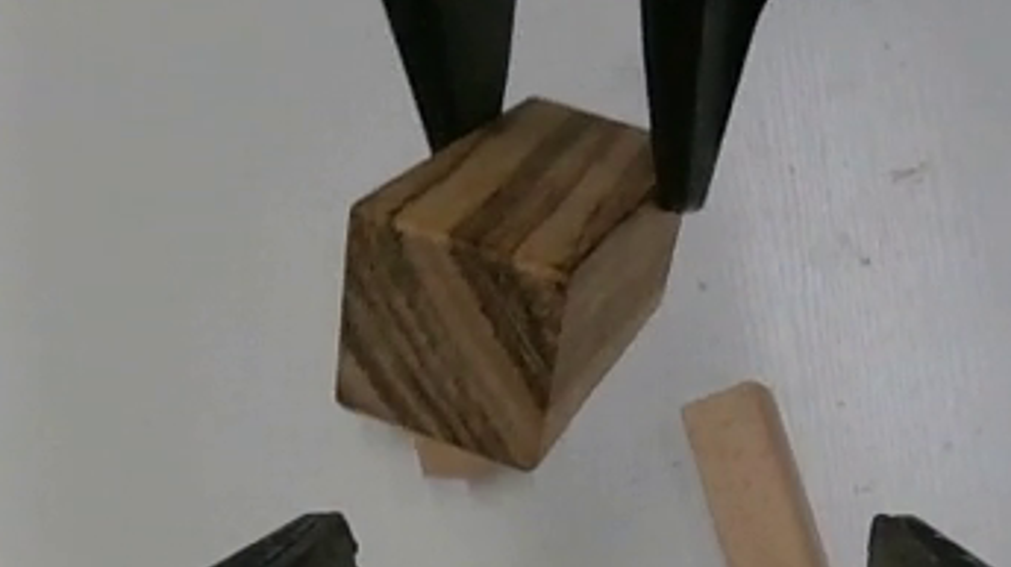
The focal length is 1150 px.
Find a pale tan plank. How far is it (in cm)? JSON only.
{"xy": [753, 506], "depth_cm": 41.6}
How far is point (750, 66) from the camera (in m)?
0.44
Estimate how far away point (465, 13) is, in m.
0.17
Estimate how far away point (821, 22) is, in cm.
43.1
